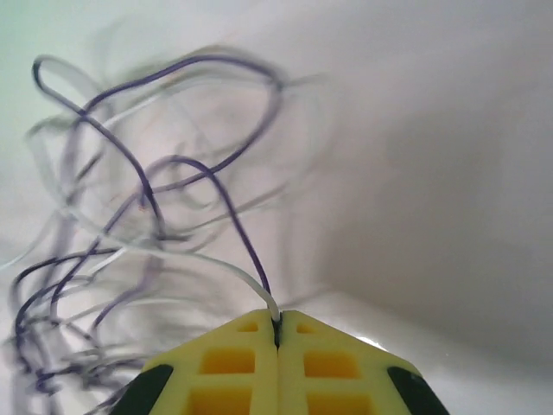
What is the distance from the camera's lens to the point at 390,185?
3.71 inches

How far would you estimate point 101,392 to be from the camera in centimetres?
16.0

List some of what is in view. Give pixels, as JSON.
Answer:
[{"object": "purple wire", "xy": [238, 223]}]

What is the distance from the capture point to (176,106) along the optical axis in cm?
12.0

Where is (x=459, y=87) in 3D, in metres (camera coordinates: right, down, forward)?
(0.046, -0.030, 0.084)

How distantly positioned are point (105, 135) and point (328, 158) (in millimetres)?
92

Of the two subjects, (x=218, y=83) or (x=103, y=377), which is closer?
(x=218, y=83)

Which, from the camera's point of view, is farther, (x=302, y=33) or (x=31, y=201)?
(x=31, y=201)

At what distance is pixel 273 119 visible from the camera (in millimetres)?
106

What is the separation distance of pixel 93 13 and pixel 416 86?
0.12 metres

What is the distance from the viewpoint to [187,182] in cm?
12.2

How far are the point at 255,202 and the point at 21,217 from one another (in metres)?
0.13

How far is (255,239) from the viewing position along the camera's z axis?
11.4 cm

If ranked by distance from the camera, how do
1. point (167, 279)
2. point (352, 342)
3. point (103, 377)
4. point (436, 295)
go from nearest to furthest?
point (352, 342)
point (436, 295)
point (167, 279)
point (103, 377)

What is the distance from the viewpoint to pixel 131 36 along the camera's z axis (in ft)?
0.41

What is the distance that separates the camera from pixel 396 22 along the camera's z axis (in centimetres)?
8.8

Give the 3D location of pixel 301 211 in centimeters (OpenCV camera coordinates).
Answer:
(0.8, 0.1, 10.6)

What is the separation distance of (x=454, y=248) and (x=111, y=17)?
5.54 inches
